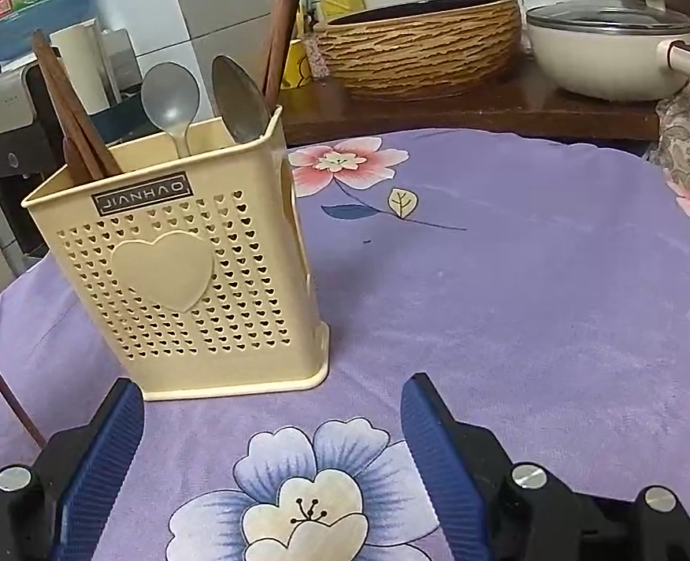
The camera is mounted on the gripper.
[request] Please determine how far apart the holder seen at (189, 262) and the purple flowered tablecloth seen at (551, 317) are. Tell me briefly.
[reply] Roughly 220 millimetres in a straight line.
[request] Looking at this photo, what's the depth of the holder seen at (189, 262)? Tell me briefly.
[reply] Roughly 237 millimetres.
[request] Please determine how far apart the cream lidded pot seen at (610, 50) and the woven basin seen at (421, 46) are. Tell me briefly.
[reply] approx 287 millimetres
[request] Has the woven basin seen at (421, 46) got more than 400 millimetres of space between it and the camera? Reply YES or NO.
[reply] YES
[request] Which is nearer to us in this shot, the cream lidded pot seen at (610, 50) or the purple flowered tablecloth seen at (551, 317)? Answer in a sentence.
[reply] The purple flowered tablecloth is the nearer one.
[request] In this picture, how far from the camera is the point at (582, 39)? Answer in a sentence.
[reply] The depth is 542 millimetres.
